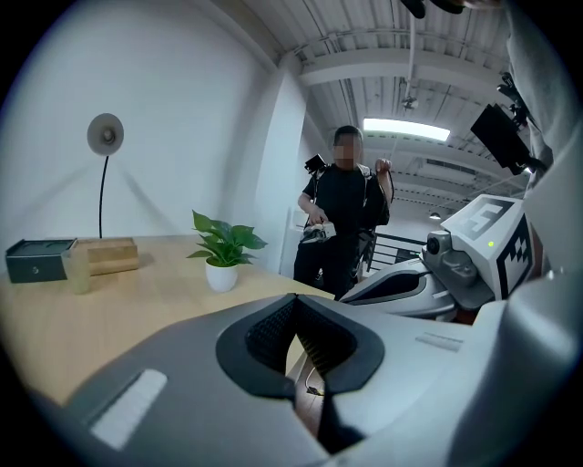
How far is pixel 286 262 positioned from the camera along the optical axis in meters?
1.575

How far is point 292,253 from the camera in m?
1.557

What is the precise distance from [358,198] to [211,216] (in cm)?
102.5

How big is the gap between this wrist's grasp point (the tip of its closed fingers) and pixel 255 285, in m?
0.354

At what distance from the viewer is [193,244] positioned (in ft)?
2.151

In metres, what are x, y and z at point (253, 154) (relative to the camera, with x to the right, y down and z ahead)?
(-0.324, -0.636, 1.024)

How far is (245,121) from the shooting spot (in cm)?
99.1

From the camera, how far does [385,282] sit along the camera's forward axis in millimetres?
119

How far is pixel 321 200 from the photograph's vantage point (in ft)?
2.815

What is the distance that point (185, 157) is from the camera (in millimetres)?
691

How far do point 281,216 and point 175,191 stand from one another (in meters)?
0.925

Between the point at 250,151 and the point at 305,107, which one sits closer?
the point at 250,151

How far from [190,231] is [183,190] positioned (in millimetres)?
283

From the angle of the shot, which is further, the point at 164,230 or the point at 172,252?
the point at 164,230

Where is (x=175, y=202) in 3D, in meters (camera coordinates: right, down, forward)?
(-0.745, -0.188, 0.706)

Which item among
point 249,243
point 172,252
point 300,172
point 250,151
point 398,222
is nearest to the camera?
point 249,243

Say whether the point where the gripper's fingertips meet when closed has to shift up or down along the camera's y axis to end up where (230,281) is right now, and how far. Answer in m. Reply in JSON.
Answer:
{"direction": "down", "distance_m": 0.083}

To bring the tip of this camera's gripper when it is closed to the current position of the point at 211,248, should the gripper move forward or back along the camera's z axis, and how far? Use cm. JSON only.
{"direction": "forward", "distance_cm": 19.9}

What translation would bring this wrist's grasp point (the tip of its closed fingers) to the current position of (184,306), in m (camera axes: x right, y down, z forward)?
(-0.255, 0.116, 0.132)

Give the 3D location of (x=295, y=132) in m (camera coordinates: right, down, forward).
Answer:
(0.026, -1.062, 1.289)

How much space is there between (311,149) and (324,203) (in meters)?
1.814

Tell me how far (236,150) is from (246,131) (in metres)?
0.213

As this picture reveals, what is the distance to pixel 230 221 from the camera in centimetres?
111.7

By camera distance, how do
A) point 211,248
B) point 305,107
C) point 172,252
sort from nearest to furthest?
point 211,248 < point 172,252 < point 305,107

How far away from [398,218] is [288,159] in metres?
4.296

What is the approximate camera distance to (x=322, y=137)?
7.823 ft

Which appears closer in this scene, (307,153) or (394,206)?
(307,153)
